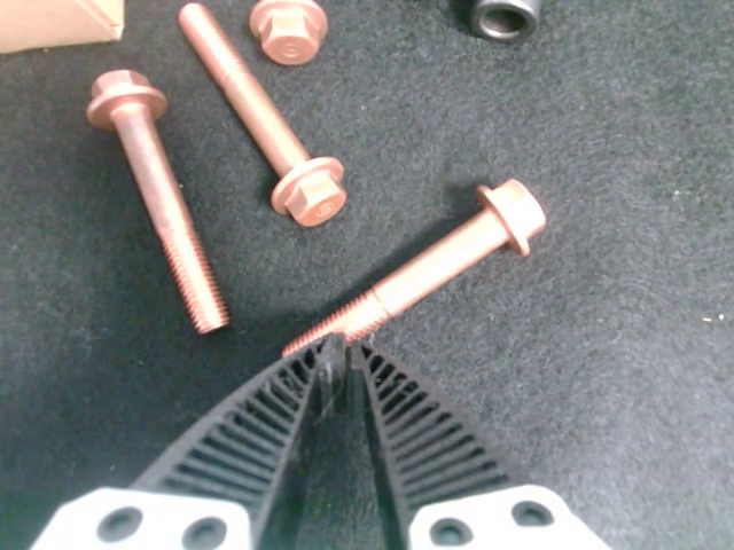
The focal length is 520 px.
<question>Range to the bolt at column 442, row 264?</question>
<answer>13.6 cm.</answer>
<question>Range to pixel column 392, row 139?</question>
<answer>15.5 cm.</answer>
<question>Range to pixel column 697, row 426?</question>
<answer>13.6 cm.</answer>
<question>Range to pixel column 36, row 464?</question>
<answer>14.9 cm.</answer>
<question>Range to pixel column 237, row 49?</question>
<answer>16.4 cm.</answer>
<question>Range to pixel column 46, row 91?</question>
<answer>16.7 cm.</answer>
